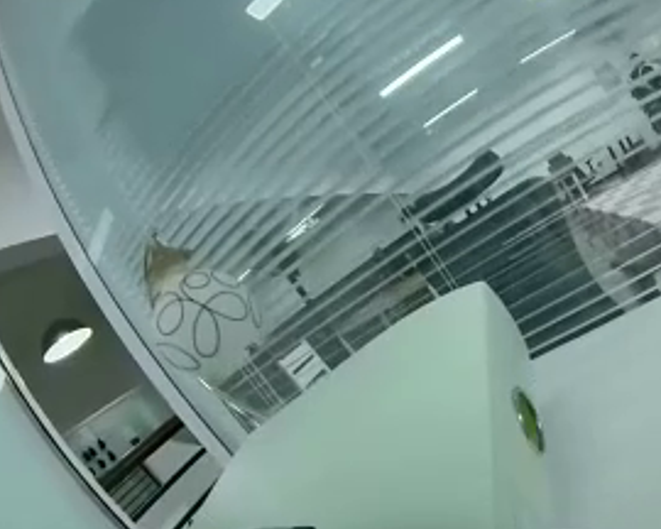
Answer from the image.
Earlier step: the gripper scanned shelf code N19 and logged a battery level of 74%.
Q: Estimate the distance that separates the panel at pixel x=427, y=446 and the spot at x=165, y=89. [inches]
A: about 24.8 inches
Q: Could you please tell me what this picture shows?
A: It shows a tilted indoor view with a large pale object in the foreground, a big glass pane with horizontal blinds behind it, and a lit hanging lamp at the lower left.
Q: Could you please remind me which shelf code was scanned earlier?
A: The shelf code scanned earlier was N19.
Q: how far away is the spot at x=260, y=62 from the camera in this shot
[inches]
A: about 19.2 inches
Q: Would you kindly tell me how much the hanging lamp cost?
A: I'm afraid I can't tell the lamp's price from a photo.
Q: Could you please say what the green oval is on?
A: The pale object in the foreground.
